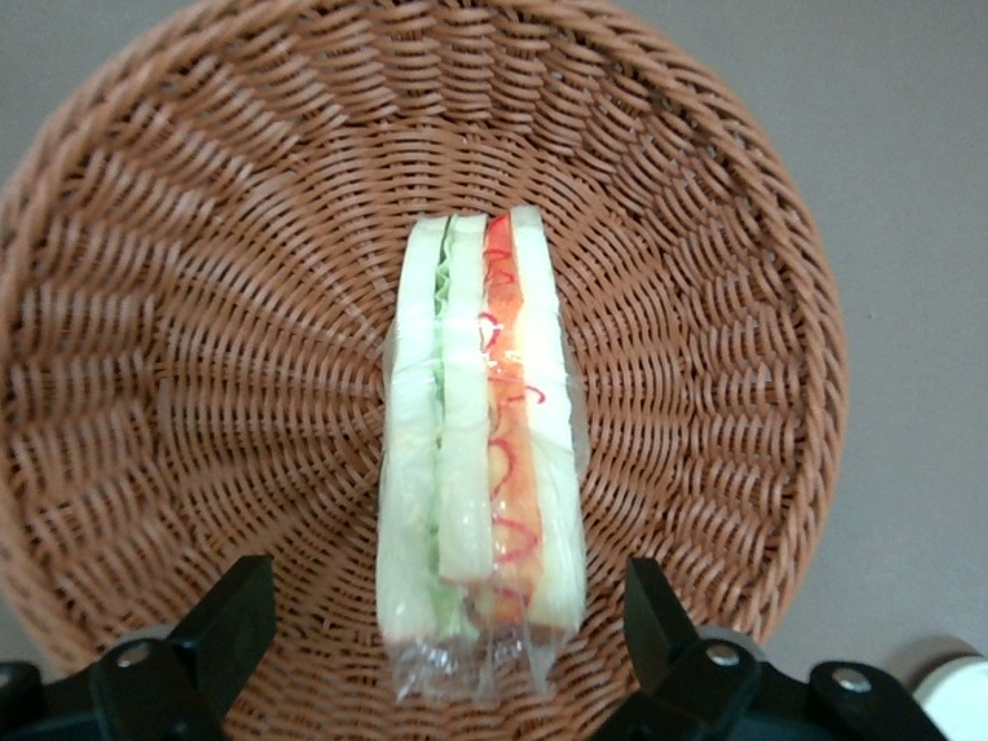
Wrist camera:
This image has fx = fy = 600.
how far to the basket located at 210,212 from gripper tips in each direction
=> Move the gripper 9.7cm to the left, 10.4cm up and 8.1cm forward.
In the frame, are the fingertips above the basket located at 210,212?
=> No.
